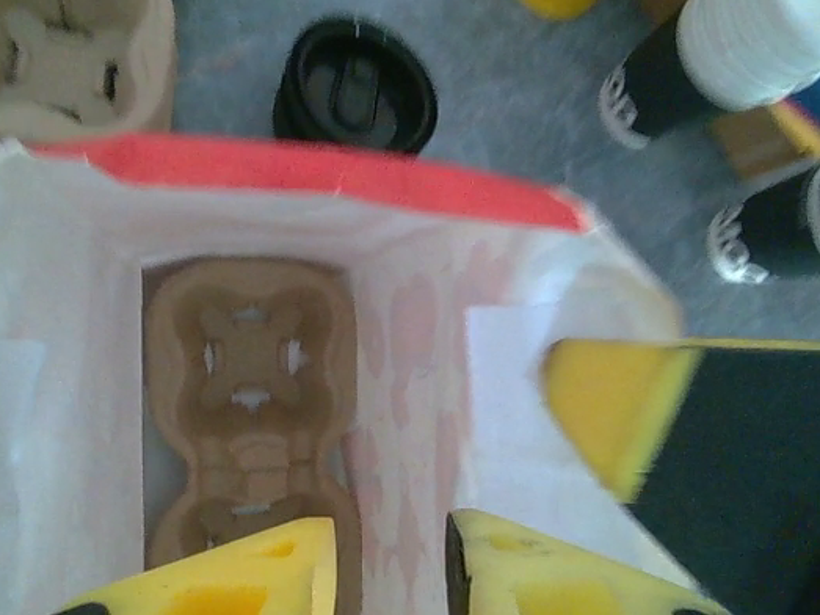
To grab the dark paper cup @ (803,220) from the side while staying clear of the black lid @ (356,87), approach from its left or right side, camera's view?
=> right
In the camera image, which one lacks the other on its right side: the black lid @ (356,87) or the dark paper cup @ (803,220)?
=> the dark paper cup
Using the usual image convention with the origin at the top-left corner, which has a greater row index: the dark paper cup @ (803,220) or the black lid @ (356,87)?
=> the dark paper cup
